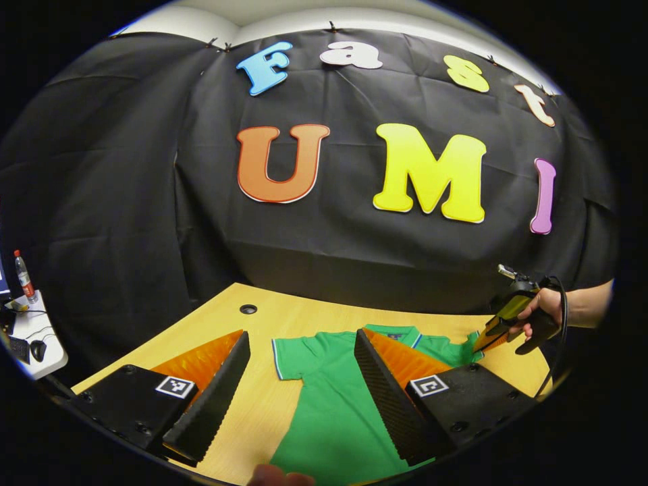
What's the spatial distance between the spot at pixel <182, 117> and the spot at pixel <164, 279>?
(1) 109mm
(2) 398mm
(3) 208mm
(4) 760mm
4

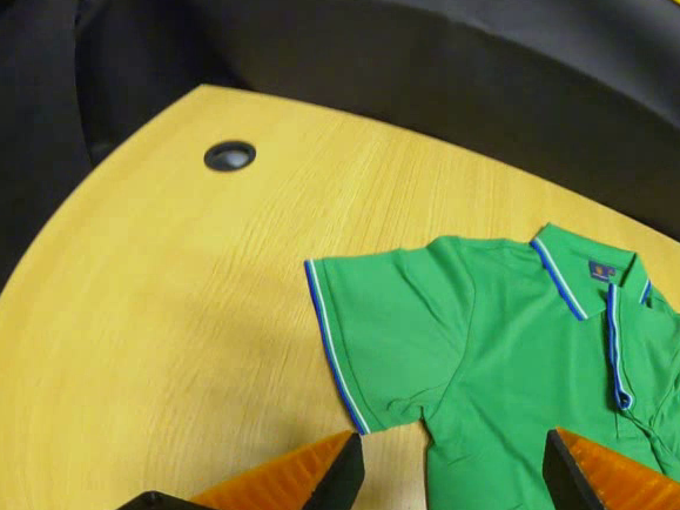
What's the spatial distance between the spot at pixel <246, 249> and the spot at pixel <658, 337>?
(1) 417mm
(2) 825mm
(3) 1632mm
1

